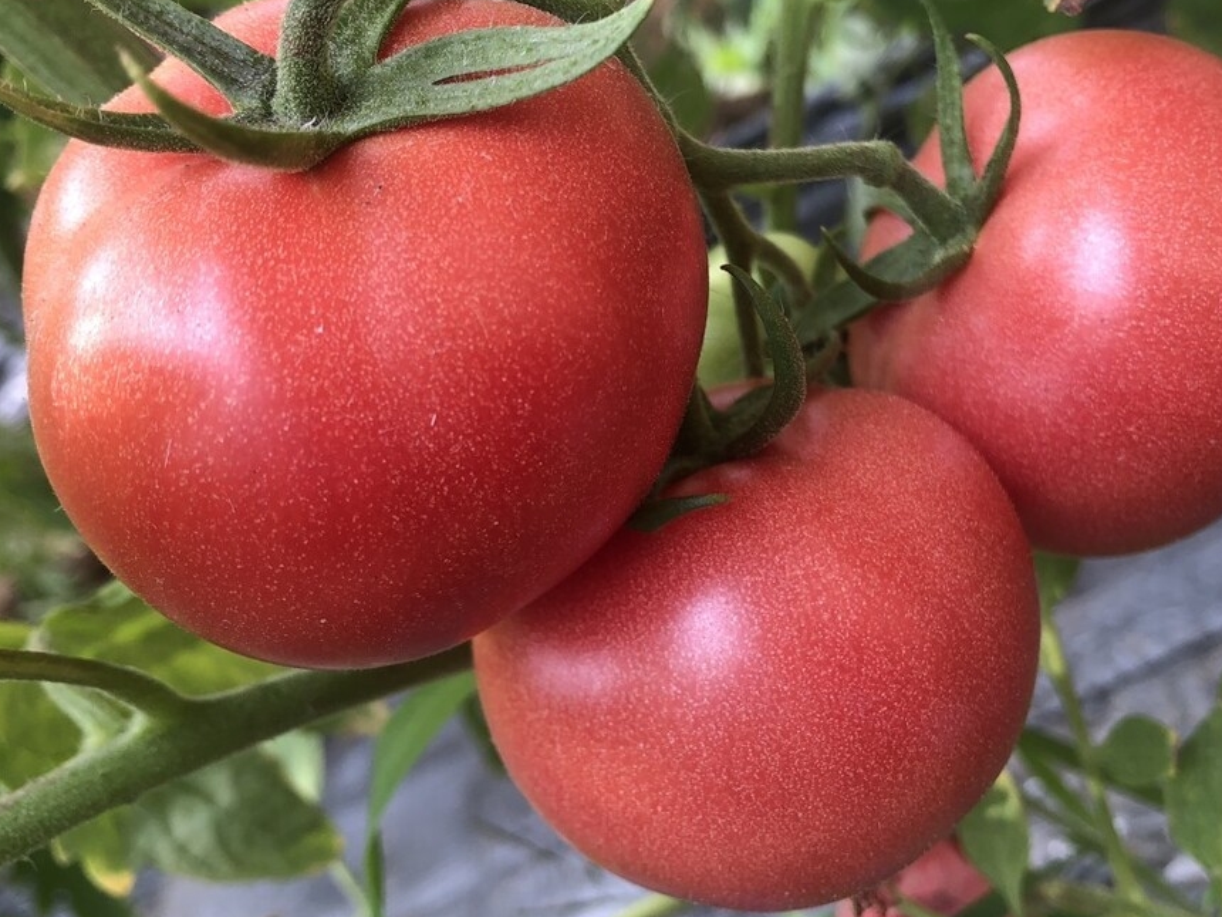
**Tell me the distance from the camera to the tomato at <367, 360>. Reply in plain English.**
About 6.4 inches.

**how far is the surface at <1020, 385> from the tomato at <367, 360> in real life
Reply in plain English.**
Looks like 4.0 inches.

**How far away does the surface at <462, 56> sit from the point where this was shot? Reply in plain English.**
Somewhere near 6.7 inches.

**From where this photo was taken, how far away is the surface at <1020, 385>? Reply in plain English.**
8.9 inches from the camera.

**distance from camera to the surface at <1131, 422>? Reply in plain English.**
Close to 8.7 inches.

